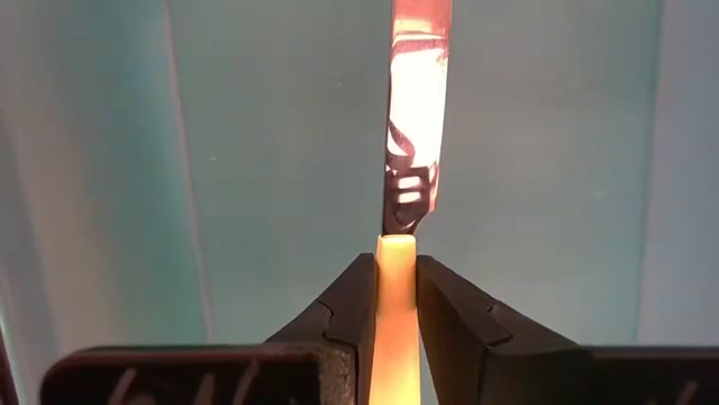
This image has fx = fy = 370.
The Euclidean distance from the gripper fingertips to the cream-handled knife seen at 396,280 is 0.4 in.
